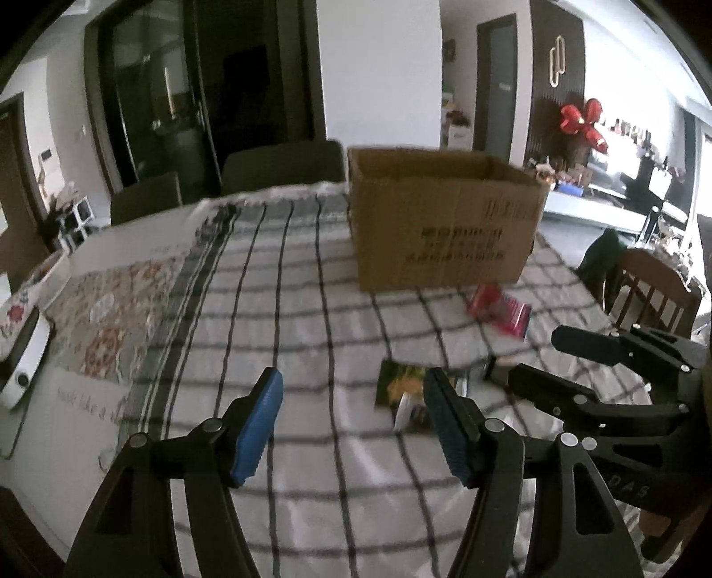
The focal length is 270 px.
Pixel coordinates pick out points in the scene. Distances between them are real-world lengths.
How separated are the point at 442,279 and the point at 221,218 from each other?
48.8 centimetres

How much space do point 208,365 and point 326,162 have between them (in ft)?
2.012

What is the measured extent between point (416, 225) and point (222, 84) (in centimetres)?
160.4

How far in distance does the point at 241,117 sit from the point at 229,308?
58.02 inches

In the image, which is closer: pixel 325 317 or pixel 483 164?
pixel 325 317

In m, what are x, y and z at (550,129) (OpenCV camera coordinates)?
(1.786, -1.568, 1.614)

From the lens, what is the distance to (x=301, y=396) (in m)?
0.246

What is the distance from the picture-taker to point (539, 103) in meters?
1.473

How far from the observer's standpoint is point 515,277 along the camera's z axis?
338 mm

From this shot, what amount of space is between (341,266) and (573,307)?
1.157 feet

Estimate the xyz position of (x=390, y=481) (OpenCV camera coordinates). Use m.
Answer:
(0.030, 0.143, 0.184)

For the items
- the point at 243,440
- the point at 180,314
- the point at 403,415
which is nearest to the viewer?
the point at 243,440

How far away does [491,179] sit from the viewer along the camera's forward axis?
0.363 m

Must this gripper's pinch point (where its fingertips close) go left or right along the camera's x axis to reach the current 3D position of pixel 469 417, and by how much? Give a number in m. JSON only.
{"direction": "right", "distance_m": 0.037}

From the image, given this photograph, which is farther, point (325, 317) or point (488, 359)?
point (325, 317)

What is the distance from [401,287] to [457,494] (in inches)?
9.61

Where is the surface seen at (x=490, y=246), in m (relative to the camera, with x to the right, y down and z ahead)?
(0.166, -0.068, 0.297)

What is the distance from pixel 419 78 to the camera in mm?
987

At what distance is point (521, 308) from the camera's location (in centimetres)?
28.8

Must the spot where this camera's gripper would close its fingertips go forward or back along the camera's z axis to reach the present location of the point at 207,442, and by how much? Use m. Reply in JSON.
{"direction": "back", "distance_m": 0.070}

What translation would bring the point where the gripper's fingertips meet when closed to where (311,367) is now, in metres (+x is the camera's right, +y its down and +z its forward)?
(-0.042, 0.030, 0.140)

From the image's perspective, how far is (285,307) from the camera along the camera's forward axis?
335mm

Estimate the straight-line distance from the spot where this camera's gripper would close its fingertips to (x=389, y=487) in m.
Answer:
0.126

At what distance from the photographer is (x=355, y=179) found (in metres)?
0.259

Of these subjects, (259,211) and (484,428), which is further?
(259,211)

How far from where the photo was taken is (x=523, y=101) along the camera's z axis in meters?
1.586

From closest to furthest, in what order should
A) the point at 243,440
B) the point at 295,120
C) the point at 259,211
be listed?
the point at 243,440 → the point at 259,211 → the point at 295,120
